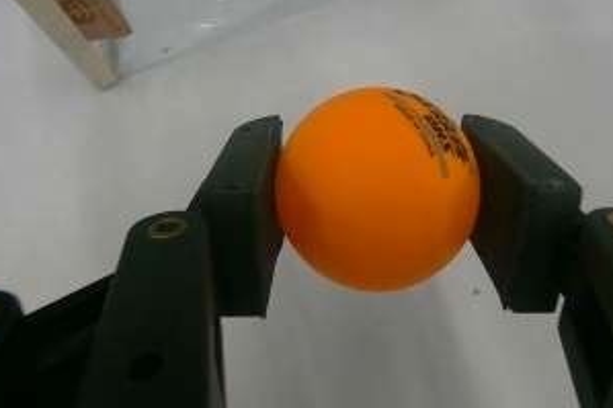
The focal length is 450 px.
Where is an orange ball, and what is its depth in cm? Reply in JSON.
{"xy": [378, 187], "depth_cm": 8.2}
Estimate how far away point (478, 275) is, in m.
0.158
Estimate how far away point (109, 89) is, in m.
0.199
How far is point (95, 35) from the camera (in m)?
0.172
